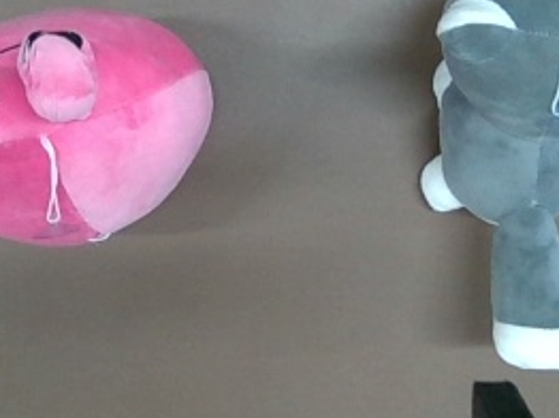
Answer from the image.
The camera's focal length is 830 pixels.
(1) Identify the one closer to the camera: pixel (x=212, y=395) or pixel (x=506, y=274).
Solution: Pixel (x=506, y=274).
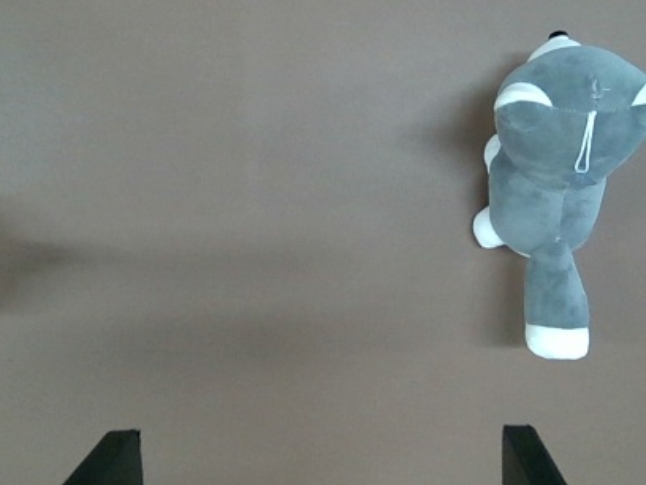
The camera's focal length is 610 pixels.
(2) Identify the one closer to the camera: pixel (x=529, y=162) or pixel (x=130, y=450).
Solution: Pixel (x=130, y=450).
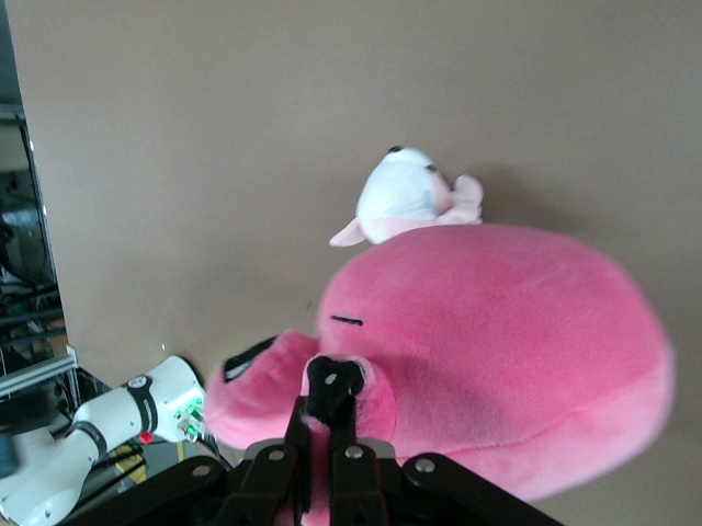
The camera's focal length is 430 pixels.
(3) Identify the one closer to the camera: pixel (x=292, y=456) or pixel (x=391, y=29).
Solution: Pixel (x=292, y=456).
